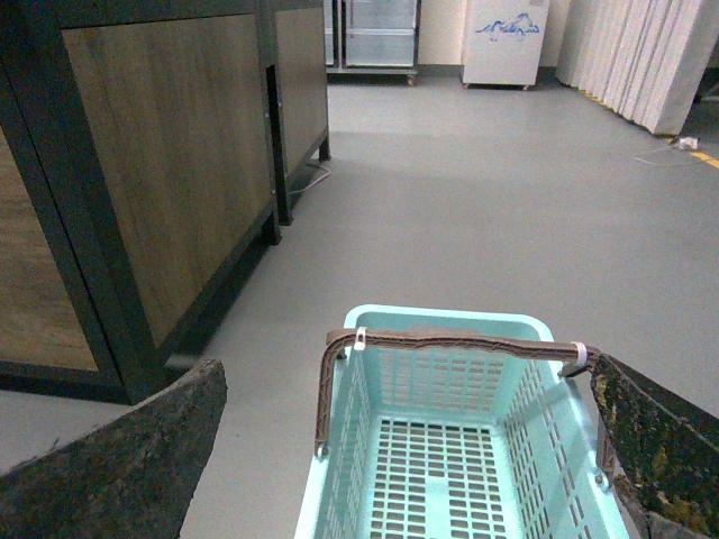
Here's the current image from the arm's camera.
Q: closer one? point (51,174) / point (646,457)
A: point (646,457)
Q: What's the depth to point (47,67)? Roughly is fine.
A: approx. 459 mm
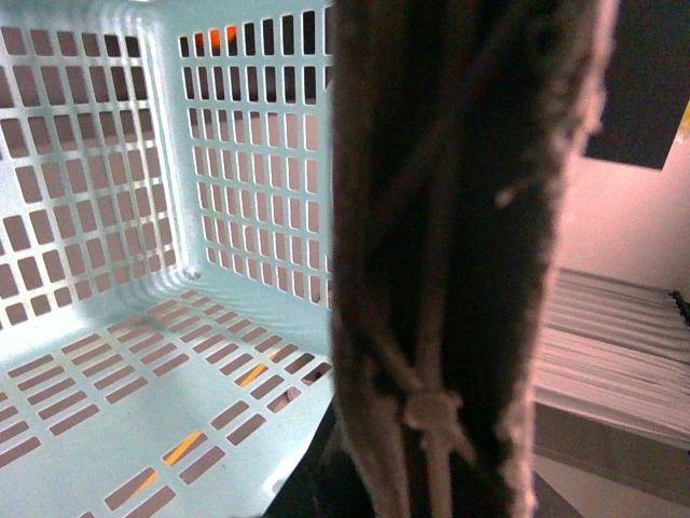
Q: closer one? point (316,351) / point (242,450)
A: point (242,450)
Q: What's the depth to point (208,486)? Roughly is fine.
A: approx. 241 mm
